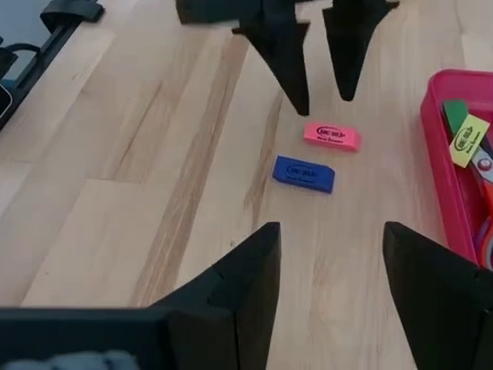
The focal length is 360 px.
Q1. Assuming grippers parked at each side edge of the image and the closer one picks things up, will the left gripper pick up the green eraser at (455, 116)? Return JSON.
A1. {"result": "no"}

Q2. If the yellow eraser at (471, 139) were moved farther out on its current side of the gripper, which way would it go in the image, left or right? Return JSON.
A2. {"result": "right"}

